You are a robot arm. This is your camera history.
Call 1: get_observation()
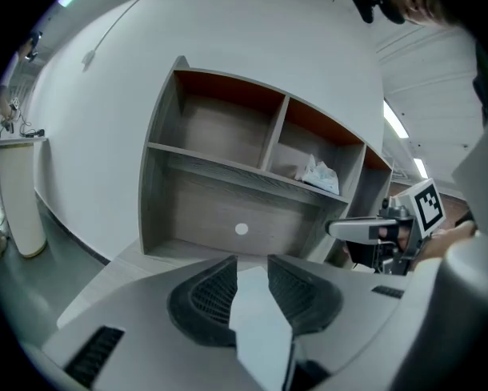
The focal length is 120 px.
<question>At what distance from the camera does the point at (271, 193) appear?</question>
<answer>The depth is 43.3 cm.</answer>
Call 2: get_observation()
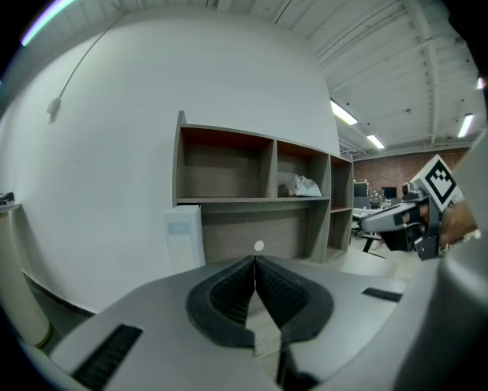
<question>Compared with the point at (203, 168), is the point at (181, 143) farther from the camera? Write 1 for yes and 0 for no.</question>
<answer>0</answer>
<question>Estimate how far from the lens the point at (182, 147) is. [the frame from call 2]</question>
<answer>36.3 cm from the camera.</answer>
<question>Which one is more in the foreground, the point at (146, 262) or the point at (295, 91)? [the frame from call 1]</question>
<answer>Pretty sure it's the point at (146, 262).</answer>
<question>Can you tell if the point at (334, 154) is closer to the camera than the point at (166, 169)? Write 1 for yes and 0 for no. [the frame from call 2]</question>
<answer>0</answer>
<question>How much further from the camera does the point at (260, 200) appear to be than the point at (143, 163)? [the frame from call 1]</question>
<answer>Close to 18.0 cm.</answer>
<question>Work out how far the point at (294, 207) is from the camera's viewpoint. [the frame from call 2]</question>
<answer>Its depth is about 57.3 cm.</answer>
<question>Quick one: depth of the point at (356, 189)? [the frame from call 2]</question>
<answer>202.1 cm from the camera.</answer>
